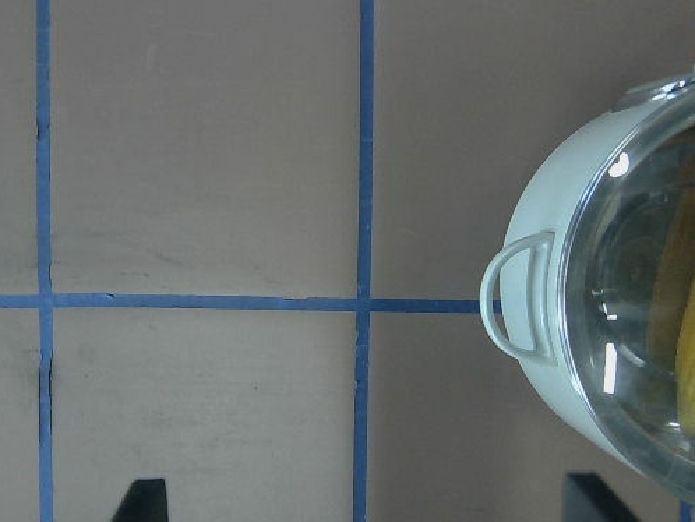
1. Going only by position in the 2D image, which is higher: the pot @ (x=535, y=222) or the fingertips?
The pot @ (x=535, y=222)
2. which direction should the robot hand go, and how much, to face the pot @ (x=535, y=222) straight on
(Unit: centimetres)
Right by 12.3 cm; up by 5.5 cm
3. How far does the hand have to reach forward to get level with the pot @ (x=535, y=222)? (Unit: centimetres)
23.3 cm
